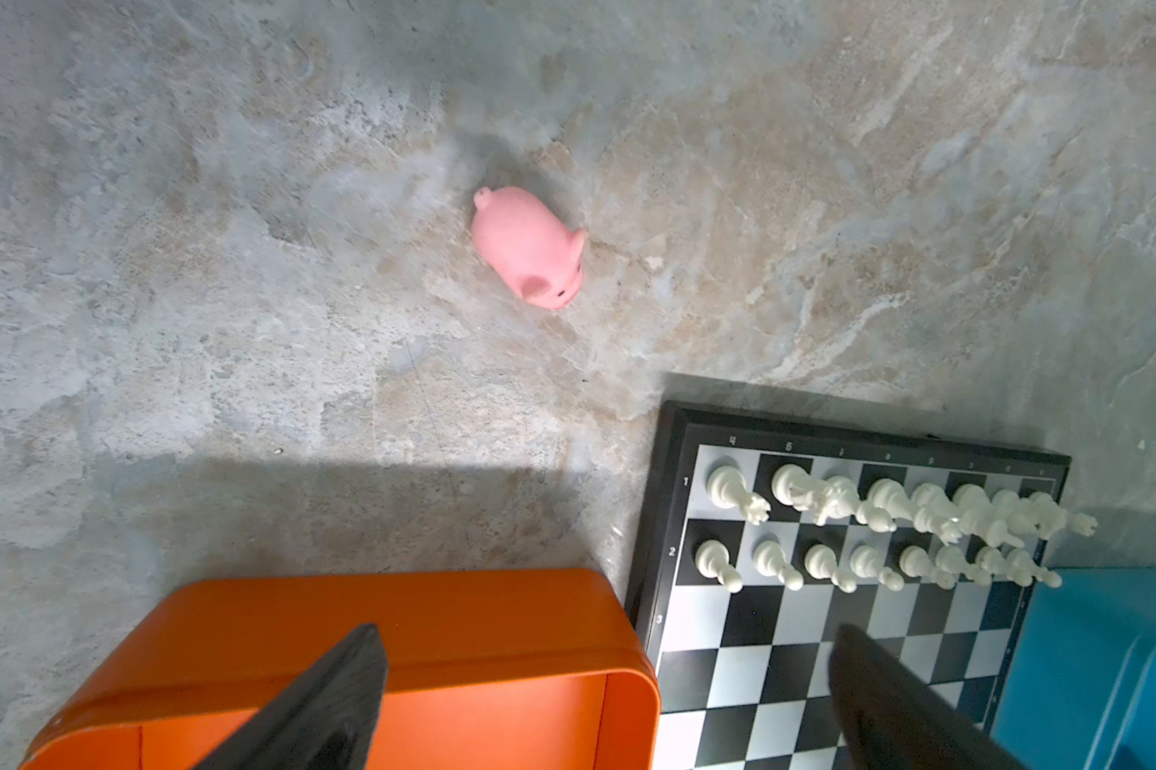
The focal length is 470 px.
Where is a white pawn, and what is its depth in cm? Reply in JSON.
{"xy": [714, 556], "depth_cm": 21.2}
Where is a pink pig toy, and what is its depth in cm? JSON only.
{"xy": [525, 243], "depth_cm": 16.3}
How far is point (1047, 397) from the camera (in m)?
0.300
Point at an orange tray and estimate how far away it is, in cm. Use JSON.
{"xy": [470, 720], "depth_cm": 21.3}
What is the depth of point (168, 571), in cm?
17.0
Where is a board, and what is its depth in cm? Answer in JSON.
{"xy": [736, 651], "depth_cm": 23.6}
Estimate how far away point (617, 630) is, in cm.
18.4
